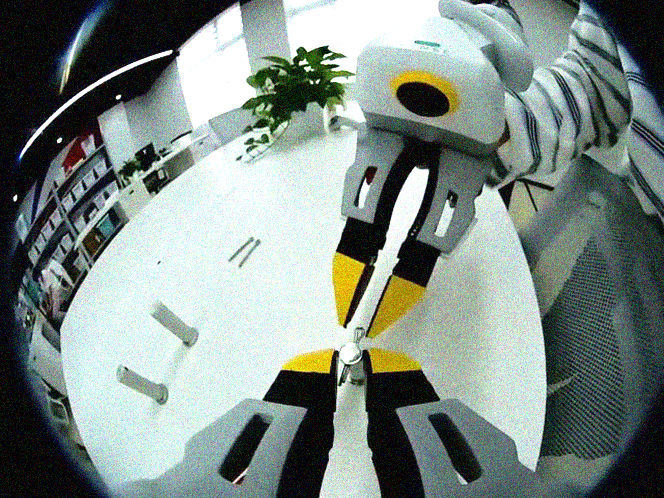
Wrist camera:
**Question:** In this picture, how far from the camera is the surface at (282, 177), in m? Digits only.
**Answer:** 0.454

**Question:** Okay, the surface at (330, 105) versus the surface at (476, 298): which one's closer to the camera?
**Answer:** surface at (476, 298)

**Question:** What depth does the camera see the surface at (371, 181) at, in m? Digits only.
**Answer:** 0.129

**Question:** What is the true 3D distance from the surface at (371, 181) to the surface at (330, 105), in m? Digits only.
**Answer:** 0.826

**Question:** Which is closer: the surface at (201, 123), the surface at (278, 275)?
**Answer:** surface at (278, 275)

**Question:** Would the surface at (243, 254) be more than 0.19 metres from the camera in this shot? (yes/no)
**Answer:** yes

